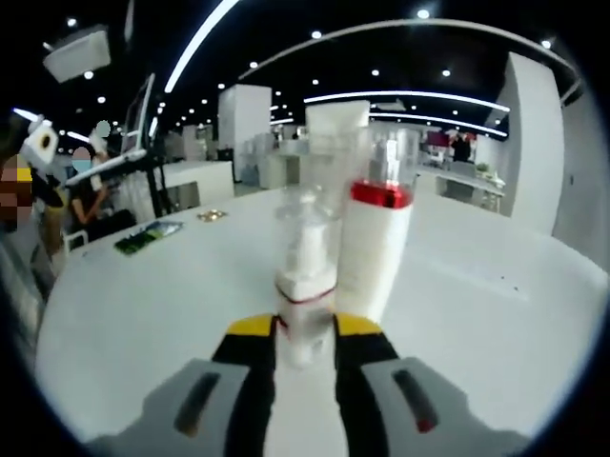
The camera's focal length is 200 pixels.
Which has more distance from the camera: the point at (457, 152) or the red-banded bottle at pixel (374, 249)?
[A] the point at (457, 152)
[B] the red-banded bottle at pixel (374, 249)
A
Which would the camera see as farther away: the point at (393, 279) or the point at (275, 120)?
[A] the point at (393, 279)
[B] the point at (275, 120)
B
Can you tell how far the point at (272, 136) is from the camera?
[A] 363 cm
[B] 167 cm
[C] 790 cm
A
